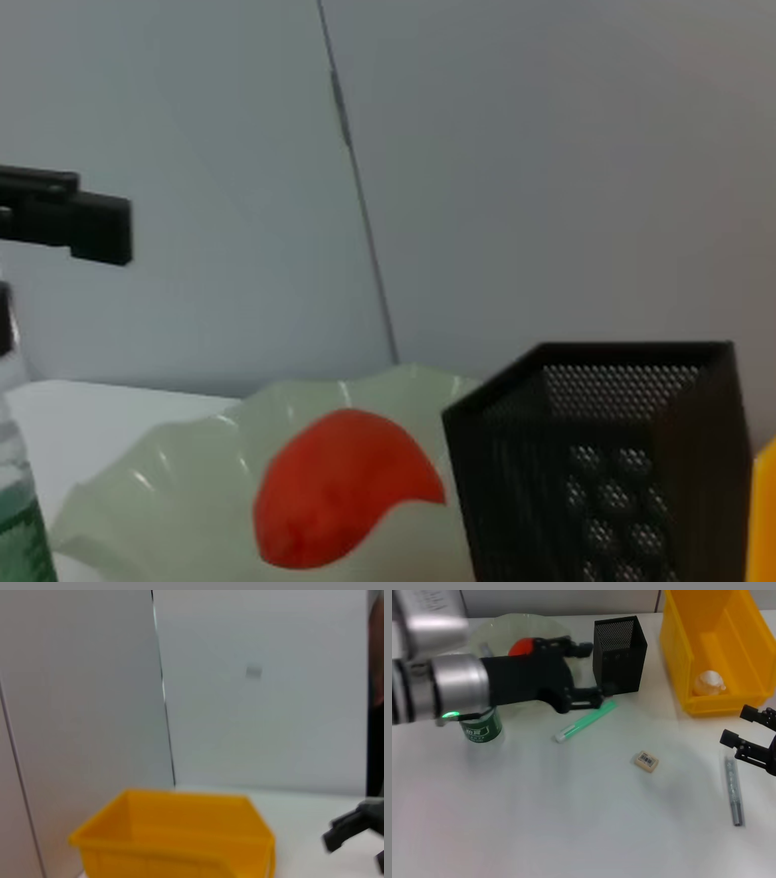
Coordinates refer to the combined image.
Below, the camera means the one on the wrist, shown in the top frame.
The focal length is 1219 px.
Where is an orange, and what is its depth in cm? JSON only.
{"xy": [342, 484], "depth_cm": 50.2}
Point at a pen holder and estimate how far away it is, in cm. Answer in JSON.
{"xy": [613, 504], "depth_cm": 36.5}
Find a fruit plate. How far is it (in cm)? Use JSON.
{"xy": [166, 524], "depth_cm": 59.0}
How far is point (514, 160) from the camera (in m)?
0.664
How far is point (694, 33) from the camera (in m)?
0.573
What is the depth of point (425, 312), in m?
0.740
